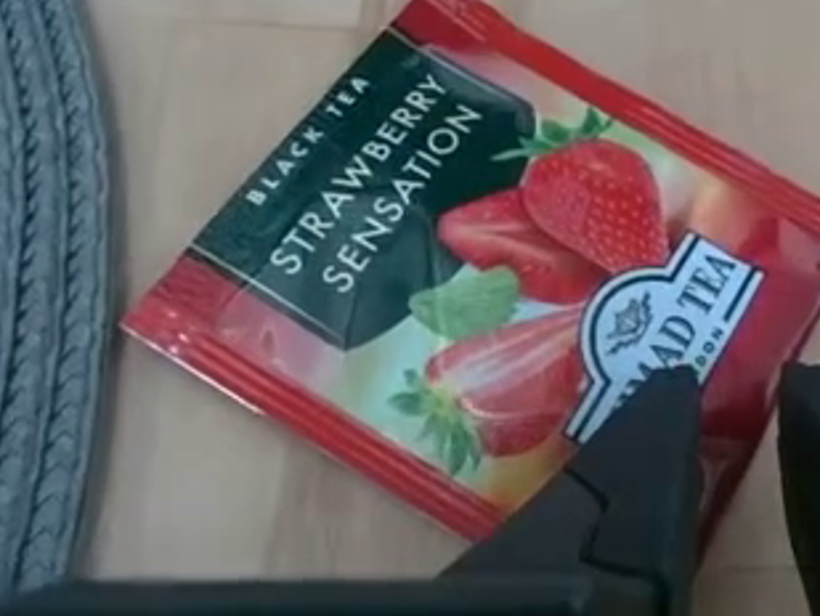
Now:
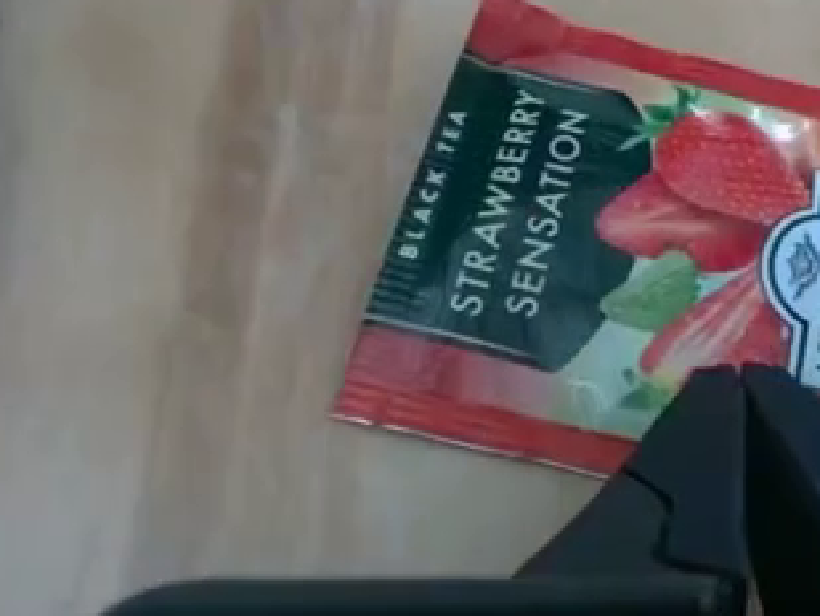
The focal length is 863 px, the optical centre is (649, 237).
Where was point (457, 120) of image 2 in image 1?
moved
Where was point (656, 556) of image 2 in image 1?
on the gripper
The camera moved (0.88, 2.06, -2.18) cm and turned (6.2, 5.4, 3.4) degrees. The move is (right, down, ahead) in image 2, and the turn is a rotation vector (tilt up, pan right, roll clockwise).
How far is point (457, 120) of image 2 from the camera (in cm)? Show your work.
In image 1: it moved, so can't triangulate
Estimated depth ≈ 13.8 cm
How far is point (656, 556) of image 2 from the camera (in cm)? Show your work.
In image 1: it moves with the camera, so can't triangulate
Estimated depth ≈ 6.1 cm
